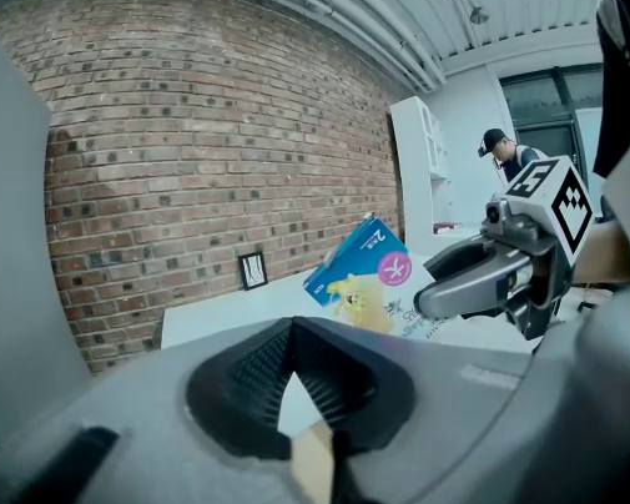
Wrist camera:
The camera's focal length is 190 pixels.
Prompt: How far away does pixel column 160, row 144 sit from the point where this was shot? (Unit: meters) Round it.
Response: 0.47 meters

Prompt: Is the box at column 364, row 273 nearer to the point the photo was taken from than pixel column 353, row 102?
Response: Yes

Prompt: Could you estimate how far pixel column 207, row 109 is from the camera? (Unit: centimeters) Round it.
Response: 55 centimeters

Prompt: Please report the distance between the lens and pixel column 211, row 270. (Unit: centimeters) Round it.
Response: 68 centimeters

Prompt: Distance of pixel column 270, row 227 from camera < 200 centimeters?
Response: Yes

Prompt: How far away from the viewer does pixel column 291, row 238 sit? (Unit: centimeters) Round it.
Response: 92 centimeters

